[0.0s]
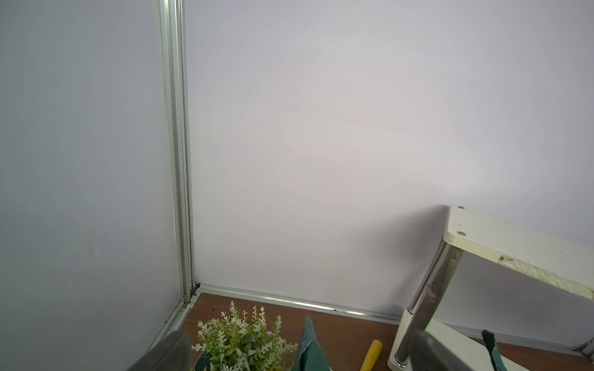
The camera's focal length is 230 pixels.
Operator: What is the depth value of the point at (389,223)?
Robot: ~20.8 inches
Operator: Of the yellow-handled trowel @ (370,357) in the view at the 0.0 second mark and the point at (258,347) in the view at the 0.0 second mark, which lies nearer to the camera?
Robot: The point at (258,347) in the view at the 0.0 second mark
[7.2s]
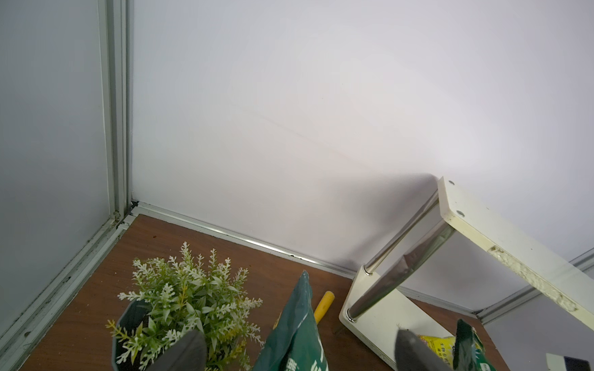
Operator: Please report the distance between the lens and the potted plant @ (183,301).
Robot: ~9.1 inches
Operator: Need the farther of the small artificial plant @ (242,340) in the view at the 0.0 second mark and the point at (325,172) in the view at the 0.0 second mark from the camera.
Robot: The point at (325,172) in the view at the 0.0 second mark
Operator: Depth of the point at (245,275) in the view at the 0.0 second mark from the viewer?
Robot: ~24.1 inches
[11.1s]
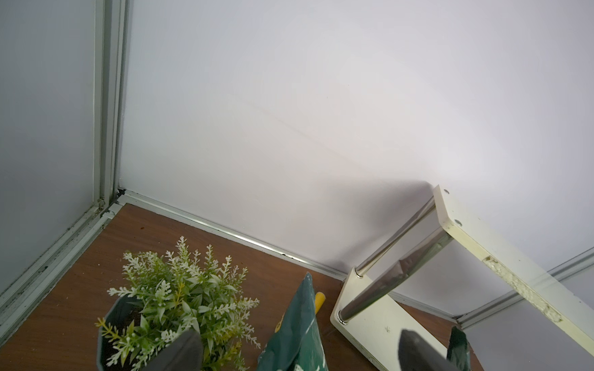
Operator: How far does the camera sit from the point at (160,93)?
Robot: ~15.6 inches
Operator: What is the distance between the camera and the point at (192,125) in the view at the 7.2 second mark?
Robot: ~17.0 inches
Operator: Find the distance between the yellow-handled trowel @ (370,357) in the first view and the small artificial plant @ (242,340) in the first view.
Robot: ~12.9 inches
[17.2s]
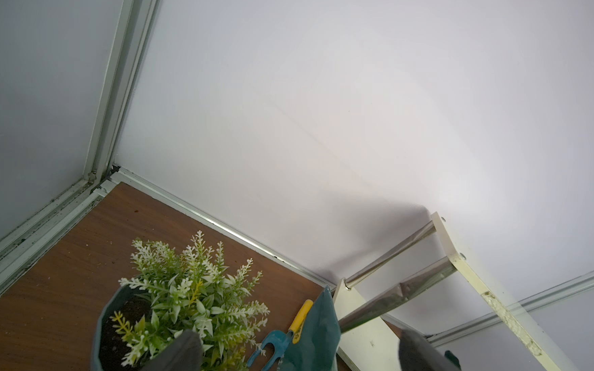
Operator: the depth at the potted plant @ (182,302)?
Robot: ~7.8 inches
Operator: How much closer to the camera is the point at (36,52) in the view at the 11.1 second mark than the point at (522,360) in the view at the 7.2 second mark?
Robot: 14.8 inches
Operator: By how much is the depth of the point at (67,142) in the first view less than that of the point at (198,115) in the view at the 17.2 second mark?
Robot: 5.1 inches
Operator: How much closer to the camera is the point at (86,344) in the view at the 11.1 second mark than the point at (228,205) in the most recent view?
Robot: 8.4 inches
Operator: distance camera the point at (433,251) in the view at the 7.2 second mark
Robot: ~13.0 inches
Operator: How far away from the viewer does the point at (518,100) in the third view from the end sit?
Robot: ~15.7 inches
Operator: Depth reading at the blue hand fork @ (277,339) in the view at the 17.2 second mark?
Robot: ~16.3 inches
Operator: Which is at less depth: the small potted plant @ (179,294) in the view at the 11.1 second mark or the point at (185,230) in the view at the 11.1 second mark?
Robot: The small potted plant @ (179,294) in the view at the 11.1 second mark
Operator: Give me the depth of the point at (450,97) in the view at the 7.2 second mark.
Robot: ~15.7 inches
